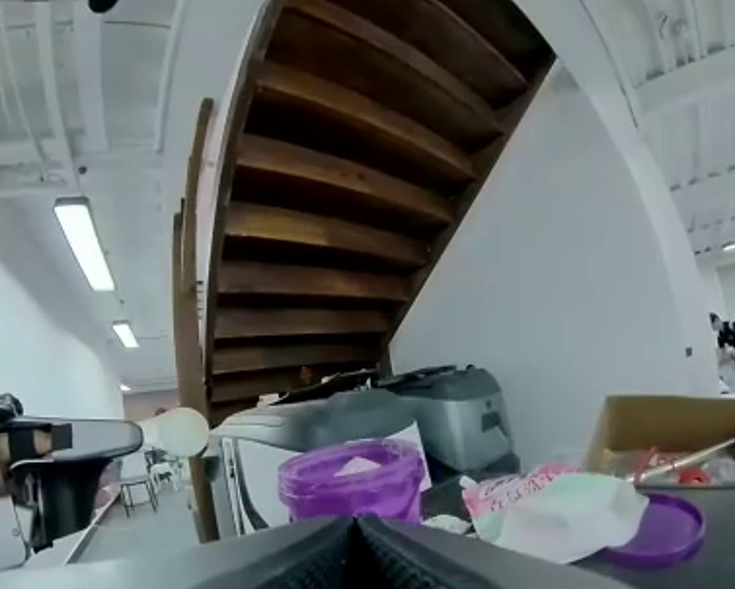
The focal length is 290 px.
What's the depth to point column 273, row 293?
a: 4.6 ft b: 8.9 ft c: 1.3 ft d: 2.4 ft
a
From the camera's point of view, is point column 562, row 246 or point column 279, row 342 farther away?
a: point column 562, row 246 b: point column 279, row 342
b
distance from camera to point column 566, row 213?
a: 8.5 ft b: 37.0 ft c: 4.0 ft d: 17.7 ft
c
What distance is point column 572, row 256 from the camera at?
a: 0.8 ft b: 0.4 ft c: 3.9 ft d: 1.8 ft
c
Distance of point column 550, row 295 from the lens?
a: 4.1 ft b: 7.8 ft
a
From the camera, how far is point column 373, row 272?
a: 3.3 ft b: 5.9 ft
b
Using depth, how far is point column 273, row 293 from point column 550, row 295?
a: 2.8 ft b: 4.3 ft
b
